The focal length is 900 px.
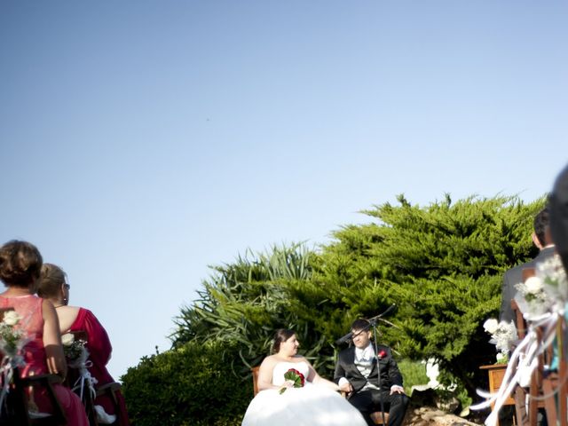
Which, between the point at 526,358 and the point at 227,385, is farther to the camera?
the point at 227,385

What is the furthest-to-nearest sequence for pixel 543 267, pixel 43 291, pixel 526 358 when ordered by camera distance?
pixel 43 291
pixel 526 358
pixel 543 267

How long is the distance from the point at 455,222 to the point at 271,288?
9.61 feet

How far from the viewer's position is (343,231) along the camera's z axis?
14.0 meters

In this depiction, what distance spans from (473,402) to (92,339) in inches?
283

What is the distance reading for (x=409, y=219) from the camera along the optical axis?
42.8ft

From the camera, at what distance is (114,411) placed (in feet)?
21.3

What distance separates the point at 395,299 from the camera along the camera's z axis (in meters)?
12.4

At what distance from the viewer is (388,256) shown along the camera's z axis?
12914 mm

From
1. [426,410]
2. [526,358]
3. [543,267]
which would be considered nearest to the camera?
[543,267]

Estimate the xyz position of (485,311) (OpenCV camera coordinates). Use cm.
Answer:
(266, 130, 1181)

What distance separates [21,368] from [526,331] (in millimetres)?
2956

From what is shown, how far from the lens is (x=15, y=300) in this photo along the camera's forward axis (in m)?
5.25

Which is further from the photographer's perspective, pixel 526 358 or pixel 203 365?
pixel 203 365

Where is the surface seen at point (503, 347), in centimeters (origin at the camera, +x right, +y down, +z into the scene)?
(144, 88, 586)

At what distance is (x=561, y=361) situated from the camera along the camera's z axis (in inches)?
151

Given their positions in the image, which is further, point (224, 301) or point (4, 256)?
point (224, 301)

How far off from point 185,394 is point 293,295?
2.16m

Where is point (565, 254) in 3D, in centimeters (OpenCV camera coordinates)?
(70, 10, 222)

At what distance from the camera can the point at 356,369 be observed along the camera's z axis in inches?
406

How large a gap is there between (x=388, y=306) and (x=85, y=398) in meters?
6.83

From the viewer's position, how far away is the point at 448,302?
39.4 feet

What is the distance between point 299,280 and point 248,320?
97cm
